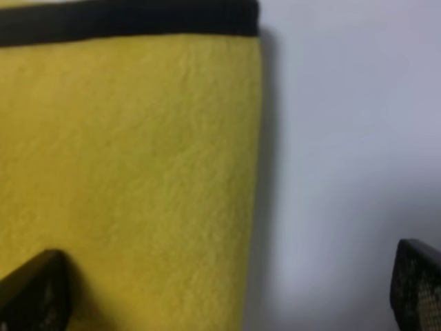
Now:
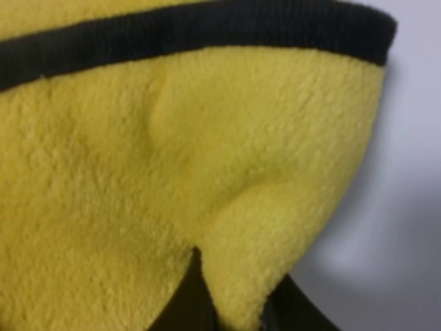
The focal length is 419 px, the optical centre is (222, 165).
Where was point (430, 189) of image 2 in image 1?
[385, 163]
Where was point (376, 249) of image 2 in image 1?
[340, 213]
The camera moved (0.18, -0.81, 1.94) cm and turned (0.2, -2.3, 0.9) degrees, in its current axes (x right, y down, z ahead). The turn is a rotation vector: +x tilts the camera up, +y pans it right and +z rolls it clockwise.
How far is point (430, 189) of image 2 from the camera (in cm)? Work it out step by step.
In image 1: (385, 163)
Lens distortion: small
Without the rotation = (385, 163) rotated by (-0.2, 2.3, -0.9) degrees = (405, 162)
Parallax in y = 162 − 189 = -27 px
Pixels from centre = 162 − 165 = -3 px
Depth = (focal length × move down − pixels from centre × move ahead) / parallax = (419 × (-0.81) − (-3) × 1.94) / (-27) = (-339.39 − (-5.82)) / (-27) = -333.57 / (-27) = 12.4 cm
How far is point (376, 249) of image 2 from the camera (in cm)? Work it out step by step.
In image 1: (340, 213)
Lens distortion: small
Without the rotation = (340, 213) rotated by (-0.2, 2.3, -0.9) degrees = (359, 213)
Parallax in y = 213 − 249 = -36 px
Pixels from centre = 213 − 165 = 48 px
Depth = (focal length × move down − pixels from centre × move ahead) / parallax = (419 × (-0.81) − 48 × 1.94) / (-36) = (-339.39 − 93.12) / (-36) = -432.51 / (-36) = 12.0 cm
